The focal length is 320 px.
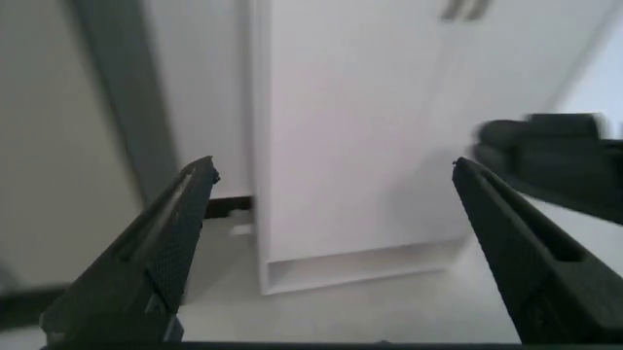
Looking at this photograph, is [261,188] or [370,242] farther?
[370,242]

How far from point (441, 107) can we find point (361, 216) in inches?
8.39

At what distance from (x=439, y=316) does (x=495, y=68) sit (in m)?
0.490

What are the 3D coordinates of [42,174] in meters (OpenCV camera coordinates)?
(-0.286, -0.006, 0.336)

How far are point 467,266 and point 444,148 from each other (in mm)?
392

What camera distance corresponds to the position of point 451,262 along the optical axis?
74.3 cm

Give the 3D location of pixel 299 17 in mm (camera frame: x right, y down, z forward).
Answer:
(-11, -165, 318)

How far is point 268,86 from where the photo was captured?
1.154 ft

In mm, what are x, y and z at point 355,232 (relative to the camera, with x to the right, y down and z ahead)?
(81, 94, 567)

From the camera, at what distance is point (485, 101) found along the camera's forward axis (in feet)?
1.481

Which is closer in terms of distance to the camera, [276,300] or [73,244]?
[73,244]

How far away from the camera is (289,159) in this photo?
412 millimetres

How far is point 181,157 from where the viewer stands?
2.112 ft

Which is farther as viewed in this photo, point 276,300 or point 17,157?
point 276,300

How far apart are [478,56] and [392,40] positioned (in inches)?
4.95

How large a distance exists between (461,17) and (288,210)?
1.088ft

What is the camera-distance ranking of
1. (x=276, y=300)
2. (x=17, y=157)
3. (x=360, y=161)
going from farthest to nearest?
(x=276, y=300), (x=360, y=161), (x=17, y=157)

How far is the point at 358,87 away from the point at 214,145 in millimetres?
364

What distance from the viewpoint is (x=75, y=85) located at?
0.292 metres

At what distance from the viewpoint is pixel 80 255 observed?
1.421ft

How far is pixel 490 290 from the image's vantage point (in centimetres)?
70.4

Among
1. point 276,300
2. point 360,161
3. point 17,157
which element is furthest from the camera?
point 276,300

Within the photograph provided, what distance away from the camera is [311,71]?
0.357 meters
